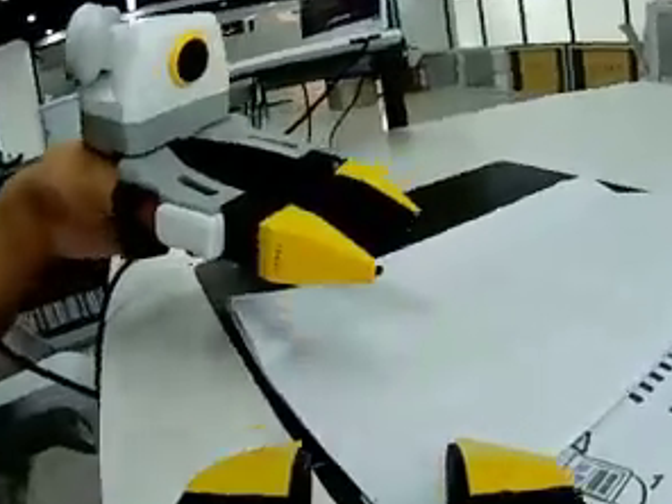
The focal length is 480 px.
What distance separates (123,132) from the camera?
204 mm

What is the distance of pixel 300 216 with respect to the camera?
0.650 feet

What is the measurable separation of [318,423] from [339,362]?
40mm

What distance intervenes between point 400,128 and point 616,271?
578 millimetres

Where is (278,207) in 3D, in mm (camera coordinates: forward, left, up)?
(202, 25, 19)

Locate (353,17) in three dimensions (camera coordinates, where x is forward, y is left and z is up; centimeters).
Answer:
(60.5, -1.9, 32.5)

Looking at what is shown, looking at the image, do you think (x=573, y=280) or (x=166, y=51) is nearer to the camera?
(x=166, y=51)

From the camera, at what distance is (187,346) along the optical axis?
0.253 meters

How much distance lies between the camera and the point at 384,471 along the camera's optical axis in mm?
143

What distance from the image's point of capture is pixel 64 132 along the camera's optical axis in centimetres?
212.7

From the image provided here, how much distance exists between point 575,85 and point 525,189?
19.260ft

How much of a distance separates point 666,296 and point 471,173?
0.283 meters

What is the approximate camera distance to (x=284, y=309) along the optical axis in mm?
261

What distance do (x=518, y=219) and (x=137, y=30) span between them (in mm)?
271

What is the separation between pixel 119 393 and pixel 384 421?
0.139 metres

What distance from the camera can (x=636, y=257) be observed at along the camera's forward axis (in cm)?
23.3

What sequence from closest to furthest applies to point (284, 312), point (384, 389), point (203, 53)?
point (384, 389), point (203, 53), point (284, 312)

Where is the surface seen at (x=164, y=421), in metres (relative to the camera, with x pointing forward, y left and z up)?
(0.195, 0.078, -0.075)

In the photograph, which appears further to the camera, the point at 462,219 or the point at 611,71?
the point at 611,71

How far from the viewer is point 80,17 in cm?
19.2

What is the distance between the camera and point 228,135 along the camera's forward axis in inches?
9.89

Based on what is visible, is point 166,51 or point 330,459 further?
point 166,51

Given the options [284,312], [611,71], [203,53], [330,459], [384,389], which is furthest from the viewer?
[611,71]
